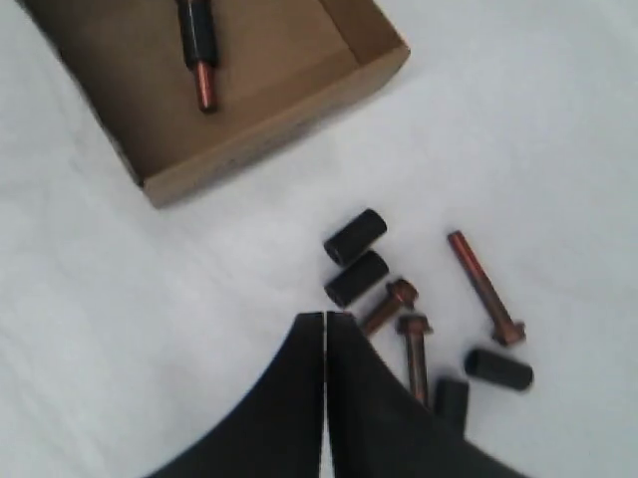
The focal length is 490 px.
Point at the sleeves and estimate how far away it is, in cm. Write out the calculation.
Position in the image: (356, 236)
Endpoints: (330, 258), (381, 218)
Apparent size = √((381 − 330)² + (258 − 218)²) = 65 px
Physical size ≈ 3.7 cm
Depth = focal length × physical size / apparent size = 490 × 3.7 / 65 = 27.9 cm
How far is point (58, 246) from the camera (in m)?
0.256
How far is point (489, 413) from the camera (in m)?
0.294
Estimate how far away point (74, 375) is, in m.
0.249
